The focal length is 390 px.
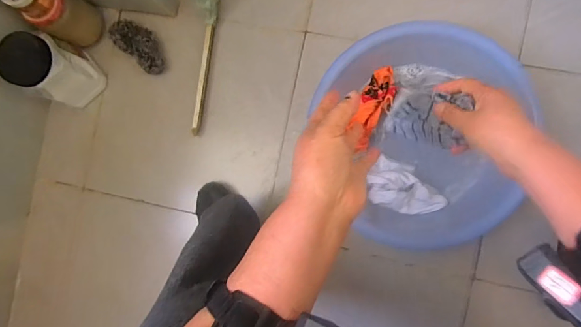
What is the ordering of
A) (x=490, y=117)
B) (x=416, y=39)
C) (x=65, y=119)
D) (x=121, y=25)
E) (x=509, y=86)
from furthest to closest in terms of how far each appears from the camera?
(x=65, y=119)
(x=121, y=25)
(x=416, y=39)
(x=509, y=86)
(x=490, y=117)

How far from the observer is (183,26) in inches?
32.37

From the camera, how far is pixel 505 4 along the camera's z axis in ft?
2.361

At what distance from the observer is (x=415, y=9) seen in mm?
761

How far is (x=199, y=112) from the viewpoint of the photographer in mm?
796

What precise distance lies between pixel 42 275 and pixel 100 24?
53.9cm

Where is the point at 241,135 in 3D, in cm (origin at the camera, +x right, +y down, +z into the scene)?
(-9.6, -5.6, 79.4)

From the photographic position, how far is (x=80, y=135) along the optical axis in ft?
2.838

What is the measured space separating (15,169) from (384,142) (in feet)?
2.618

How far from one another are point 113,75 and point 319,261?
2.376 feet

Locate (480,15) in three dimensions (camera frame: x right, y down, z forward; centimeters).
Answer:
(35.9, -27.9, 73.1)

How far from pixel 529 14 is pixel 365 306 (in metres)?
0.623

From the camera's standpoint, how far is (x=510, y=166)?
357mm

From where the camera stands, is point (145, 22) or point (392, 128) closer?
point (392, 128)

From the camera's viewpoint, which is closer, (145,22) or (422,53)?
(422,53)

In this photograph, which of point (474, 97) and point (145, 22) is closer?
point (474, 97)

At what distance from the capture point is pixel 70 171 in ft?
2.834

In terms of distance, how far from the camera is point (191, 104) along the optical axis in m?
0.804

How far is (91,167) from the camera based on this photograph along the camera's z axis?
0.858m

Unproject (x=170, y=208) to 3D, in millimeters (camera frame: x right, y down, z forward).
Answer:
(-241, 91, 805)

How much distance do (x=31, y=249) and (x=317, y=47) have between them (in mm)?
730

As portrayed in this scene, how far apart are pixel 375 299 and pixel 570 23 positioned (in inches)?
24.39

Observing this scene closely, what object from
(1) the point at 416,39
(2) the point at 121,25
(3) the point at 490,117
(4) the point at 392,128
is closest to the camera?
(3) the point at 490,117
